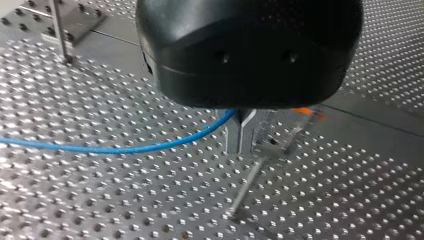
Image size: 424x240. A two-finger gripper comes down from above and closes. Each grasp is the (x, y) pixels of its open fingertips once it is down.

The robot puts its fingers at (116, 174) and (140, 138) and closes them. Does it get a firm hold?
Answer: Yes

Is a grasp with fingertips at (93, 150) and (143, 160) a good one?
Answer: No

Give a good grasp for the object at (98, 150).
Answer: [[117, 165], [133, 145]]

